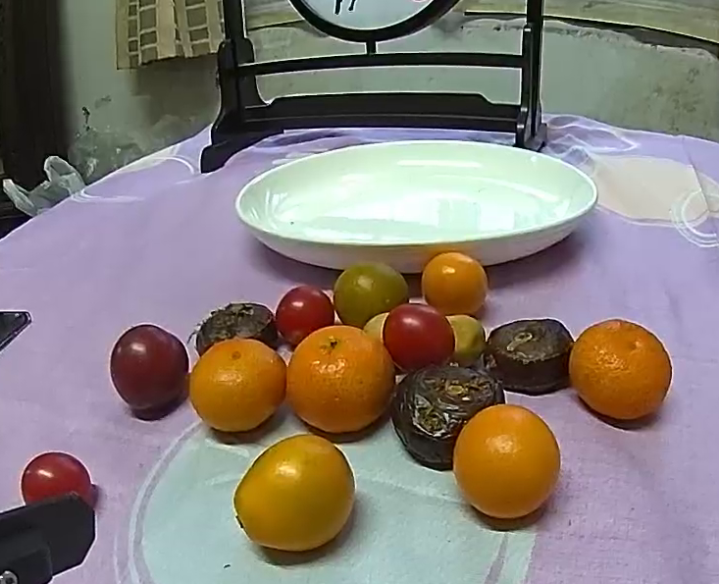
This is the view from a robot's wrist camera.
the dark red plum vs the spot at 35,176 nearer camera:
the dark red plum
